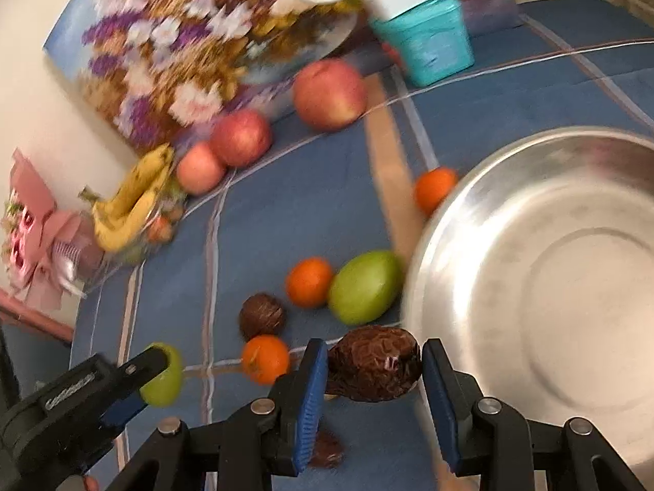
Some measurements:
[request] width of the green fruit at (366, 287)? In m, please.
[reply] I'd estimate 0.052 metres.
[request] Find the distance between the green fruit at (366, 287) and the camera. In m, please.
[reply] Roughly 0.185 metres.
